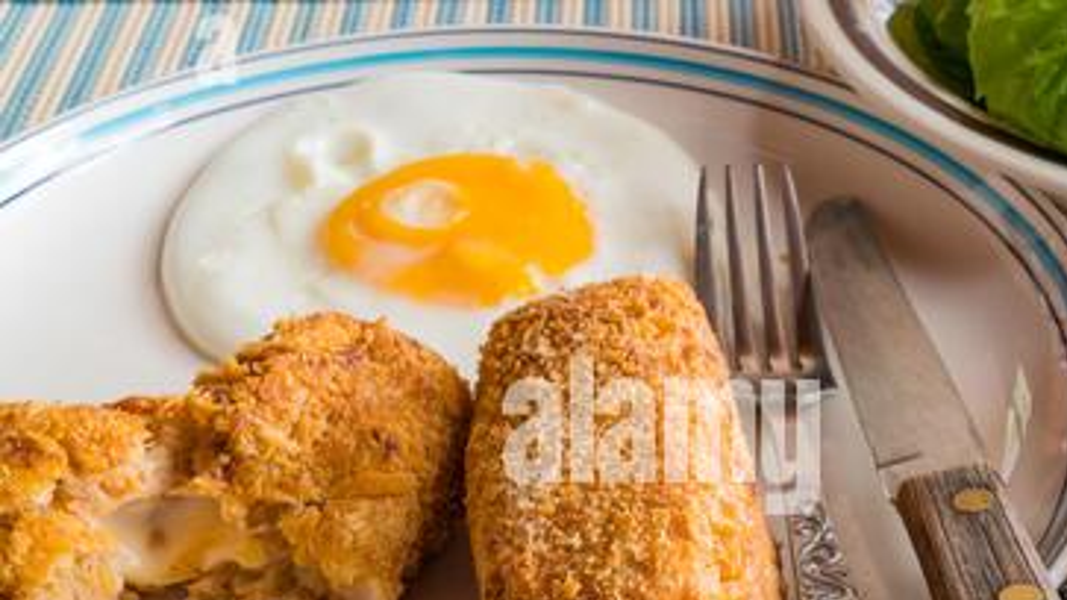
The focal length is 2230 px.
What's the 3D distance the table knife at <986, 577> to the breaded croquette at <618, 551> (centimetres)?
6.4 centimetres
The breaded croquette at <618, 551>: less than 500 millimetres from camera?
Yep
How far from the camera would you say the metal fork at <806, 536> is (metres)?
0.421 metres
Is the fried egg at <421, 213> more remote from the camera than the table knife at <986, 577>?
Yep
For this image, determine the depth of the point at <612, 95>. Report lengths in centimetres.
56.1 centimetres
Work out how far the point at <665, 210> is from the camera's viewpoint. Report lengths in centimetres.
52.6 centimetres
